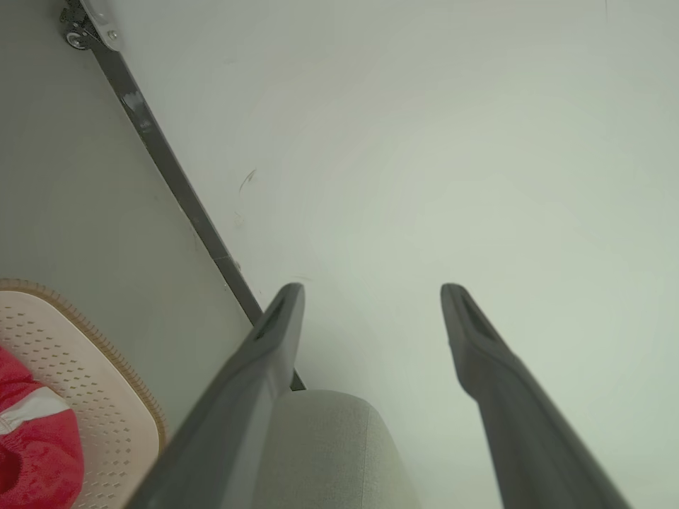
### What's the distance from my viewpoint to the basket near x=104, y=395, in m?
0.435

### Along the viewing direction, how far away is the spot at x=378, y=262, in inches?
31.8

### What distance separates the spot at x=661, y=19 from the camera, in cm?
49.9

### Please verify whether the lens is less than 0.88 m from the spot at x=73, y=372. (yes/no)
yes

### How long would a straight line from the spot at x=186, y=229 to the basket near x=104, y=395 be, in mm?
449

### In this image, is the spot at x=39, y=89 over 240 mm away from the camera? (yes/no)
yes

